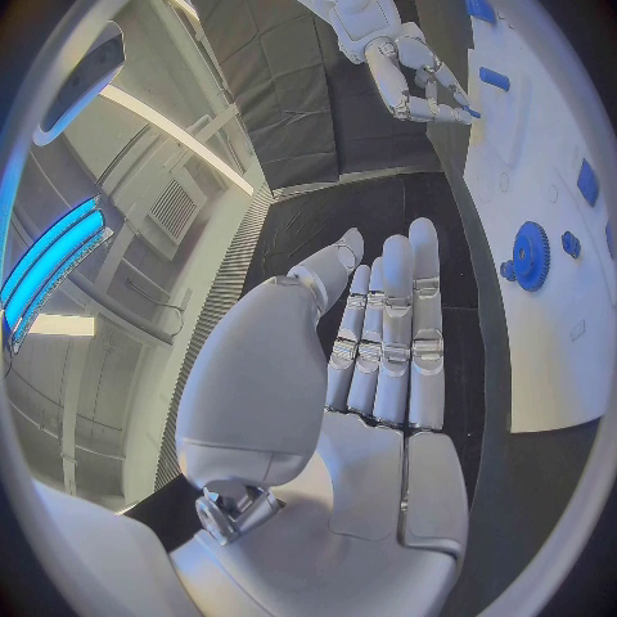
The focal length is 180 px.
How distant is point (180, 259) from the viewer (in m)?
1.467

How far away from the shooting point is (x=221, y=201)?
6.014 ft

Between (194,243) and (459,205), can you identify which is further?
(194,243)

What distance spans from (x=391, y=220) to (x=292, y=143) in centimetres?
80.5

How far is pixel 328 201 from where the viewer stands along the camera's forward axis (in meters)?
1.088

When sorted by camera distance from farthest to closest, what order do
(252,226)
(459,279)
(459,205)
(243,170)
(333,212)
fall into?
(243,170), (252,226), (333,212), (459,279), (459,205)

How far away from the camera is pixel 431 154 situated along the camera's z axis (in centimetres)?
83.2

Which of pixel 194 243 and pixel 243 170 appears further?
pixel 243 170

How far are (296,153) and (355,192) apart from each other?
0.485 meters

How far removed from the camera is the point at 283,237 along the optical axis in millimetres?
1097

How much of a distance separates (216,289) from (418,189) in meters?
1.454

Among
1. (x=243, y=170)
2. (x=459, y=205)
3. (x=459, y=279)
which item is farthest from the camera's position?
(x=243, y=170)

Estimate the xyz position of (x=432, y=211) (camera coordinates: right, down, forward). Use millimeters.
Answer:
(662, -435, 766)

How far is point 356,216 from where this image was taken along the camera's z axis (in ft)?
3.085

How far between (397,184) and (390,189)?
7.2cm

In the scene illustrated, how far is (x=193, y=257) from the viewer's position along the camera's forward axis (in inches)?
57.72

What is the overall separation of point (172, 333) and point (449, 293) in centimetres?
177.8

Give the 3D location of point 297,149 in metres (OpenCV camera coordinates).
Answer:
(-0.102, -0.909, 1.035)

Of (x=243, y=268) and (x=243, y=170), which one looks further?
(x=243, y=170)

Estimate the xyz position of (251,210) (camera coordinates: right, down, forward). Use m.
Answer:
(-0.555, -0.734, 1.442)

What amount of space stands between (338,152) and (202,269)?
4.344ft

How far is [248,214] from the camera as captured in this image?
1.427m

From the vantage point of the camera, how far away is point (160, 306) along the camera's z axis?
4.432 ft
